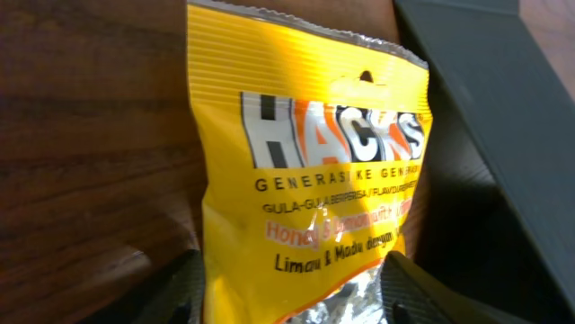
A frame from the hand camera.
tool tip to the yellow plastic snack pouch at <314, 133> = 0.044 m.
